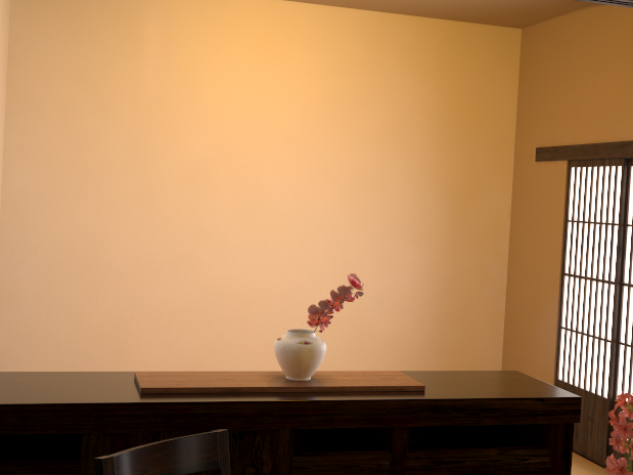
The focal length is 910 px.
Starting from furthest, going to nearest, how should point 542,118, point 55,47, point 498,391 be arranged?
point 542,118, point 55,47, point 498,391

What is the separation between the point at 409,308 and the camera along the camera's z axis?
276 inches

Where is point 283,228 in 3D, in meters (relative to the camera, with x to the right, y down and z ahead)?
(-0.24, -0.06, 6.70)

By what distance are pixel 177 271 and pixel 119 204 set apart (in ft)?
2.07

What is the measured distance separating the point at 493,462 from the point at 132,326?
3.76m

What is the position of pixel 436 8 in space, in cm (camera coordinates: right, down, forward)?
(87, -167, 658)

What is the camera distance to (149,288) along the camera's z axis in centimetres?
646

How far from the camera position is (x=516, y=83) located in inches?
281

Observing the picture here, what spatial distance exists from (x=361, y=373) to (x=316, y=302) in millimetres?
3396

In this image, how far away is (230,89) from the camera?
21.4ft

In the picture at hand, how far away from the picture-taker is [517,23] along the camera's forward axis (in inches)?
272

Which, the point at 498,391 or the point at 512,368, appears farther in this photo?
the point at 512,368

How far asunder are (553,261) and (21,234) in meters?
3.74

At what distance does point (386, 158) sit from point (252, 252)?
1251 mm

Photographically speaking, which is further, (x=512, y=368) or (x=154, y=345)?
(x=512, y=368)

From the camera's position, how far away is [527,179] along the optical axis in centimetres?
696

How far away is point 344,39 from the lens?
674 cm

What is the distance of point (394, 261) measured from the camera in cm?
695

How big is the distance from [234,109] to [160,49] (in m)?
0.67

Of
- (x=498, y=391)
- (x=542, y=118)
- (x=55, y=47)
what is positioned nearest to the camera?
(x=498, y=391)

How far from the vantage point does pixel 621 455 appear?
5.75 m

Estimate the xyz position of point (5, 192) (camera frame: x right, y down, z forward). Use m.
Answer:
(-2.10, -0.30, 6.16)

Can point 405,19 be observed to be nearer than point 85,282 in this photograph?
No
